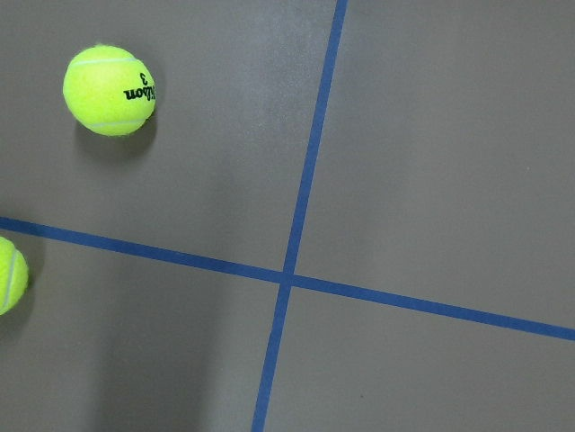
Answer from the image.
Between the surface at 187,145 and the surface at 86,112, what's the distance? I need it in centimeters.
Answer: 8.5cm
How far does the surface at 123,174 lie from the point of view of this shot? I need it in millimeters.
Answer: 361mm
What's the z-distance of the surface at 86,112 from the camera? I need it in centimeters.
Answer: 31.2cm
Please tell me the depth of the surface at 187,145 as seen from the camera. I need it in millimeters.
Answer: 368mm
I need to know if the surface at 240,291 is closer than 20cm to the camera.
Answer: nope
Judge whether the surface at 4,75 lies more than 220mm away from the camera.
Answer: yep
